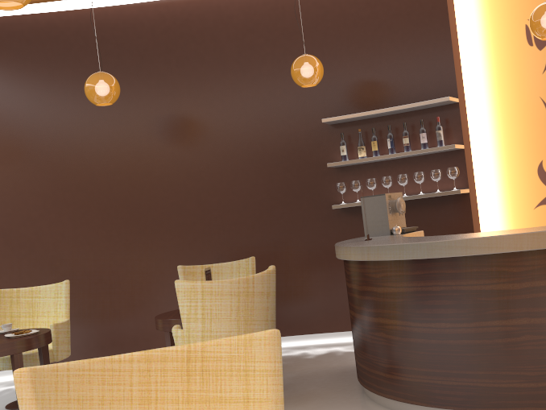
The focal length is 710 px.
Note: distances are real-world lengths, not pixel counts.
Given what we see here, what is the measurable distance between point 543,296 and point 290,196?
3.91 m

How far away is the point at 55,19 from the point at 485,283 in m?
5.71

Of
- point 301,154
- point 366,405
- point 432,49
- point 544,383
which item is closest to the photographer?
point 544,383

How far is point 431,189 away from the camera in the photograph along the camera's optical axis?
6.90 meters

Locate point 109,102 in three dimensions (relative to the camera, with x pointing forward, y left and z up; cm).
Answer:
(630, 140, 88)

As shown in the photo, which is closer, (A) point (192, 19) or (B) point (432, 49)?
(B) point (432, 49)

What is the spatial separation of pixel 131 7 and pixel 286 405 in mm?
4708

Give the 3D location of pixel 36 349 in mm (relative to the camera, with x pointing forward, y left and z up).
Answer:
(6300, 2025, -1249)

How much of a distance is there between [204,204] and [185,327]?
9.95ft

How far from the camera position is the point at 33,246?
25.4 ft

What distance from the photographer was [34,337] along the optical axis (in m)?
5.48

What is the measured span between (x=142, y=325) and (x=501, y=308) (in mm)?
4672

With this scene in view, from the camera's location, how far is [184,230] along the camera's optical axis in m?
7.70

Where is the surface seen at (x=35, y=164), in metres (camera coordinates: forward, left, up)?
(7.76, 2.49, 0.42)

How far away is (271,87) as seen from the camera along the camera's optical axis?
753cm

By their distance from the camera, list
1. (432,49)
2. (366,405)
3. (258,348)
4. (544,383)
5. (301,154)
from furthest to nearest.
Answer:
(301,154) → (432,49) → (366,405) → (544,383) → (258,348)

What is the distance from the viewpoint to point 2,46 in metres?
7.79

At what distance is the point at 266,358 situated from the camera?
2.05m

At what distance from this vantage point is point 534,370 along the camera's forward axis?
388cm

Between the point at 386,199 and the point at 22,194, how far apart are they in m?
4.07

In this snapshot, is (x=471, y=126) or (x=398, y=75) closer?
(x=398, y=75)

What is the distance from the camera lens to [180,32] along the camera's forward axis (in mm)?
7723

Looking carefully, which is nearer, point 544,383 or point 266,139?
point 544,383
